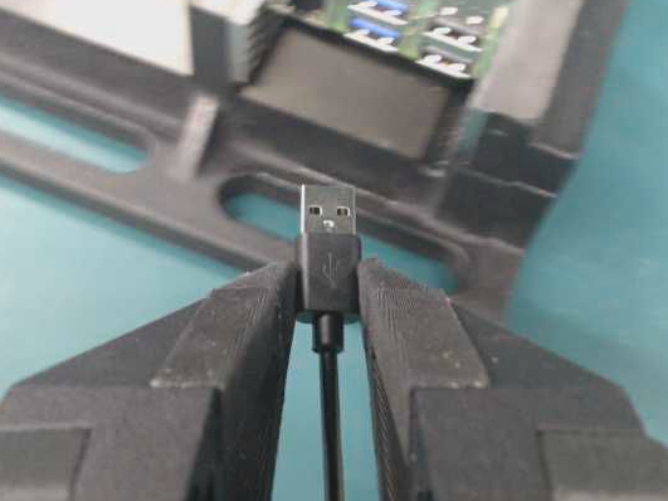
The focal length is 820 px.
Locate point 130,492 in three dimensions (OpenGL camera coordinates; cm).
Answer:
(-1.7, -2.1, -6.9)

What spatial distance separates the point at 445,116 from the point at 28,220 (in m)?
0.117

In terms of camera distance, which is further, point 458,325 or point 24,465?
point 458,325

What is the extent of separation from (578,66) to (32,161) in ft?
0.485

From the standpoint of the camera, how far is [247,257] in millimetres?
215

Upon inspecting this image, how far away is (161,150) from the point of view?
0.760 feet

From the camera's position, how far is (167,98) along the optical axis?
0.231 metres

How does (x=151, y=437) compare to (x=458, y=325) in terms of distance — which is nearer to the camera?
(x=151, y=437)

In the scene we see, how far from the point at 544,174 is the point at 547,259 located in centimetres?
4.0

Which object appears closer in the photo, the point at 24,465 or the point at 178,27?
the point at 24,465

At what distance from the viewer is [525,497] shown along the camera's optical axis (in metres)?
0.069

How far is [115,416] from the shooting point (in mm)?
80

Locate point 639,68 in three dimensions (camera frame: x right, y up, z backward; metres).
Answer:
(0.108, 0.064, -0.291)

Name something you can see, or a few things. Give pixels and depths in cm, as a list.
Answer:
- USB (327,247): 16.7 cm

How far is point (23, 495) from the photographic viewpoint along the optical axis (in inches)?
2.63

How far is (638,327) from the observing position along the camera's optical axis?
224 mm

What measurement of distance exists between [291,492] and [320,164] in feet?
0.296

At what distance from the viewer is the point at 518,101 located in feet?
0.638
